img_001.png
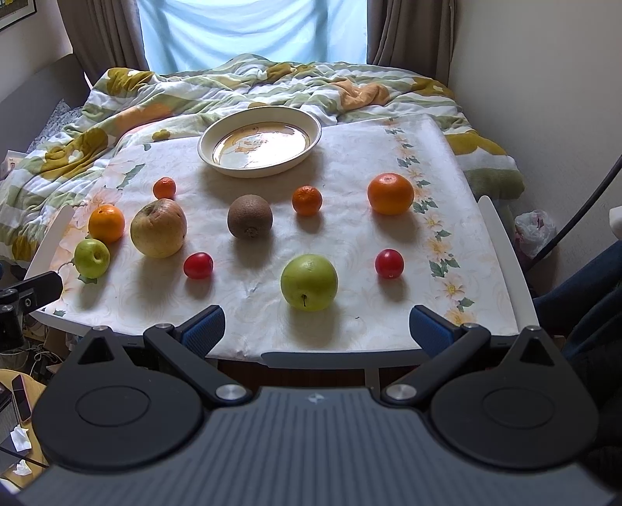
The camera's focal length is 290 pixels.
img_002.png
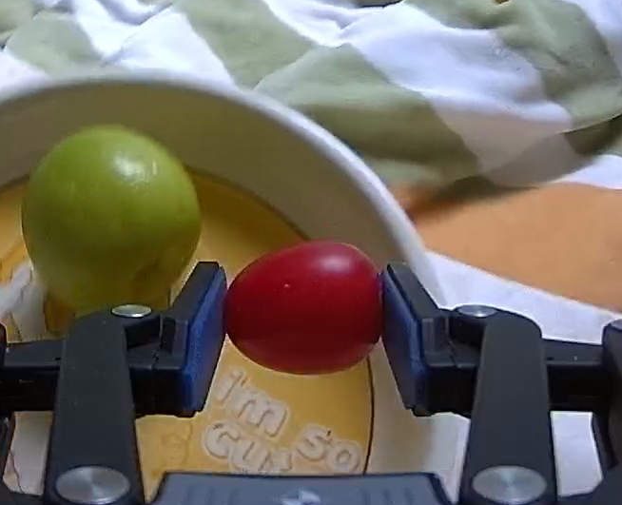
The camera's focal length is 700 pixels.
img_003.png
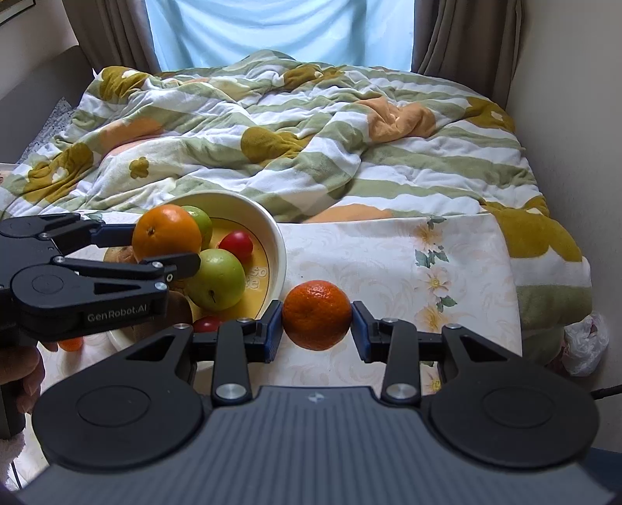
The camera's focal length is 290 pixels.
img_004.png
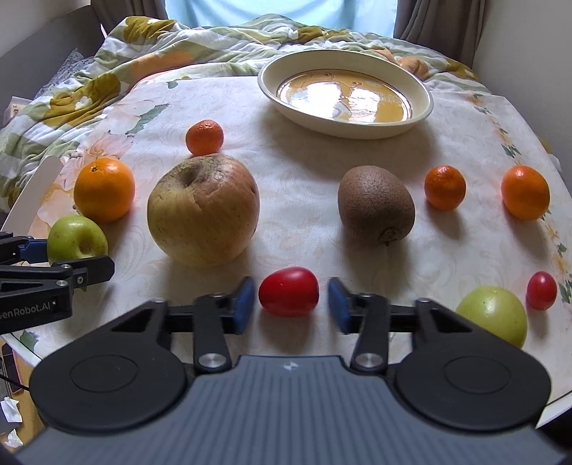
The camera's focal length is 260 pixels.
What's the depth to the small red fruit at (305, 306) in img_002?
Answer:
around 0.13 metres
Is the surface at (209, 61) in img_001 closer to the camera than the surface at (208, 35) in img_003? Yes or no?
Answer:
no
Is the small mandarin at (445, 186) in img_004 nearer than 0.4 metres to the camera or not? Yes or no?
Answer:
yes
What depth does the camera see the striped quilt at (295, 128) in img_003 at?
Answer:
around 0.75 metres
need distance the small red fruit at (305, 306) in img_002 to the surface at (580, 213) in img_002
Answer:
around 0.31 metres
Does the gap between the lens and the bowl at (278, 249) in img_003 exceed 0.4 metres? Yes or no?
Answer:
no
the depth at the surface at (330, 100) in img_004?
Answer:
around 0.28 metres
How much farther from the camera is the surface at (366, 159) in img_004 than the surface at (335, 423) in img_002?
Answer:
0.04 metres
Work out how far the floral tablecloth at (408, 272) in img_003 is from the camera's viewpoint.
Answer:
around 0.27 metres
